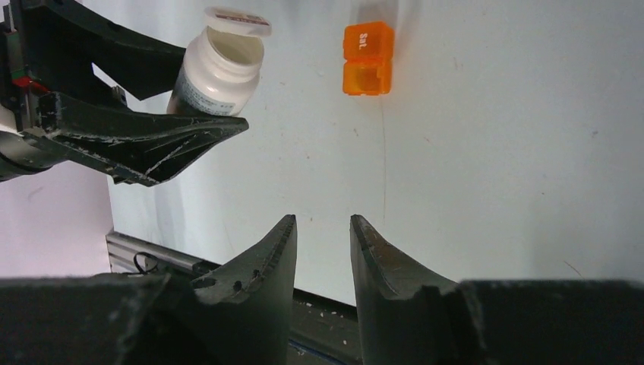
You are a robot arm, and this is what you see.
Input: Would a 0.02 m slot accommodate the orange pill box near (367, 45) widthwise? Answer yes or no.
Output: No.
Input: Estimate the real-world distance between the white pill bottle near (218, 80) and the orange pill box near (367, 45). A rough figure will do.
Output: 0.13 m
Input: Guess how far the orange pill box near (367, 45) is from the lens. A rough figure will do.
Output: Around 0.27 m.
